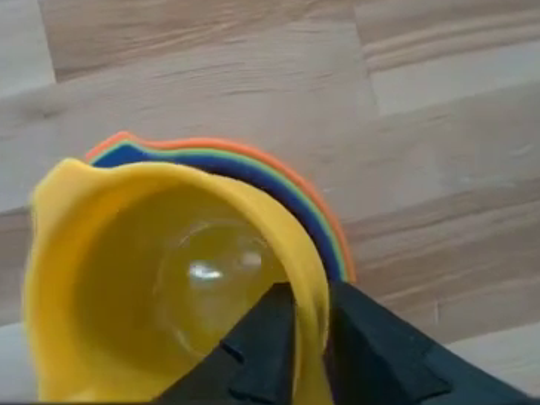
estimated depth of the point at (51, 238)	112 mm.
sensor-to-point at (282, 31) distance	187 mm.
far object the point at (422, 249) vs the point at (119, 330)	The point at (422, 249).
sensor-to-point at (368, 73) distance	185 mm.
viewer distance to the point at (405, 63)	184 mm.
range to the point at (447, 178)	181 mm.
the point at (405, 63)–the point at (447, 178) distance	47 mm.
